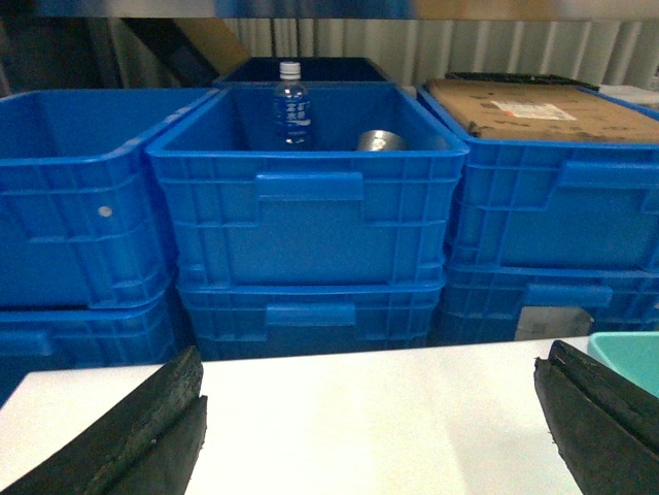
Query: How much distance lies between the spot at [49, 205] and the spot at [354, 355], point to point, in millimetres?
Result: roughly 328 millimetres
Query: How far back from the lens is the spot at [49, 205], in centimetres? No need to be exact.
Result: roughly 37 centimetres
